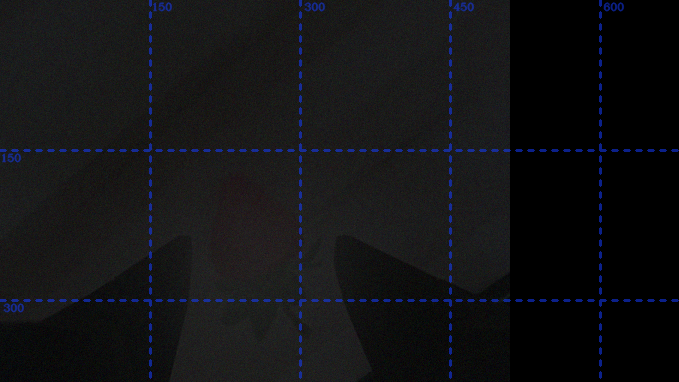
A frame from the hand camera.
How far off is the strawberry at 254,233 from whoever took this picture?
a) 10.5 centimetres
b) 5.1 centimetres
a

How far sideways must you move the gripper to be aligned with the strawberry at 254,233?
Left: 0.4 centimetres

